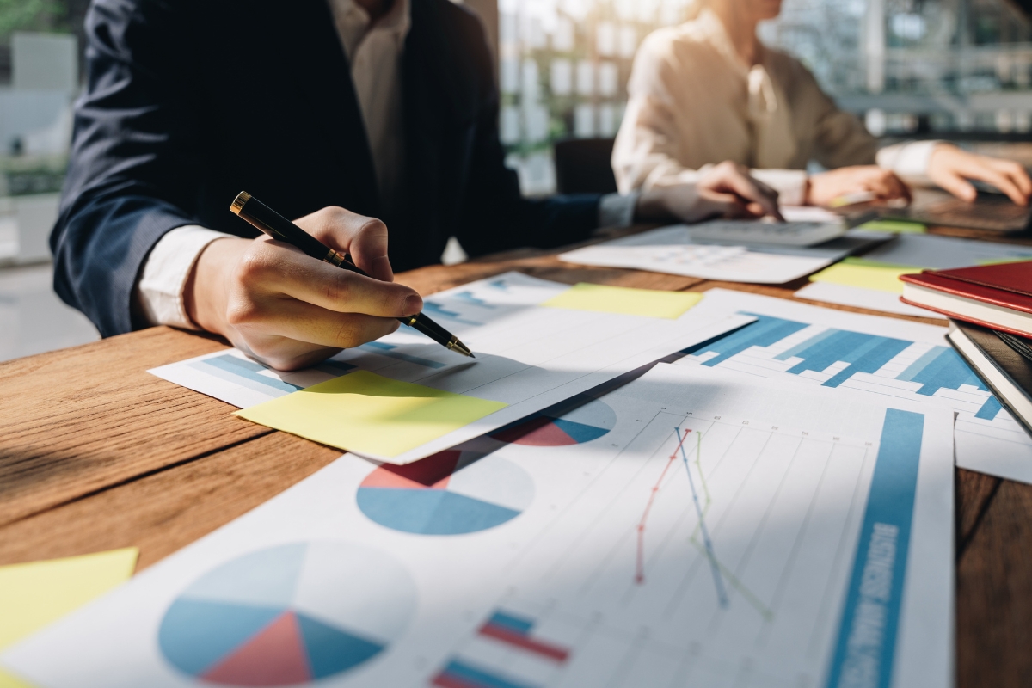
The yellow sticky note at (371, 414) is how far from the camera in millimetres?
approximately 344 millimeters
I need the actual distance from the white dress shirt cuff at (171, 274) to the black pen at (330, 257), not the on-screen one. (in millimetres)
approximately 119 millimeters
whether pixel (580, 493) is farther from the viewer than the white dress shirt cuff at (171, 274)
no
which one closer to camera, pixel (280, 431) or the document with charts at (501, 347)?
pixel (280, 431)
is the black pen at (330, 257) nearer to camera compared to pixel (537, 514)
no
How far is pixel (497, 501) from me, looking through this camera in millimetres?
approximately 288 millimeters
Estimate the true distance between the document with charts at (501, 347) and pixel (497, 501). (in millimetres)
approximately 145 millimeters
